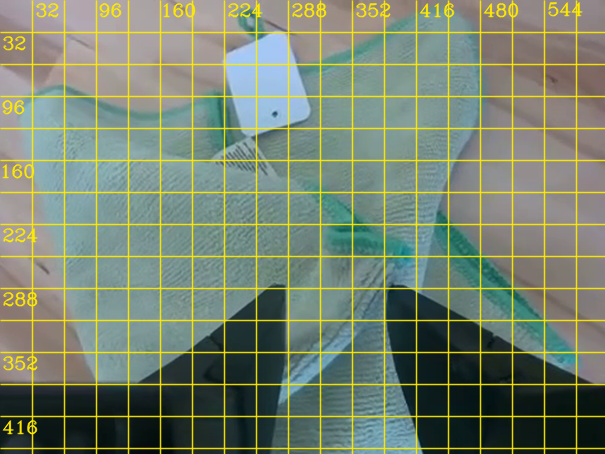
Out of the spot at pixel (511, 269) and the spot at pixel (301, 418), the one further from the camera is the spot at pixel (511, 269).
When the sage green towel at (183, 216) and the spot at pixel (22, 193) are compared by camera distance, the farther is the spot at pixel (22, 193).
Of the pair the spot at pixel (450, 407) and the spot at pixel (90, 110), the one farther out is the spot at pixel (90, 110).
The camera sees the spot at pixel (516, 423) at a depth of 5.3cm.
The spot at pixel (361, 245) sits 12.1cm from the camera.
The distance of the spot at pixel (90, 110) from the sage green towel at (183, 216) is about 7.9cm.
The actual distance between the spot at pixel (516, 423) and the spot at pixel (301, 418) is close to 10.4cm.
